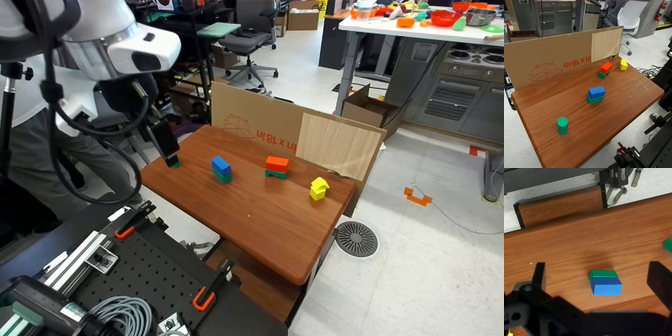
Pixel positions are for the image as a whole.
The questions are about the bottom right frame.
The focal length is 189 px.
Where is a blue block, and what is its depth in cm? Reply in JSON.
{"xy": [607, 289], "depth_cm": 42.3}
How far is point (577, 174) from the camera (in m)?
0.349
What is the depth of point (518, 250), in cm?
42.6
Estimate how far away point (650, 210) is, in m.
0.409
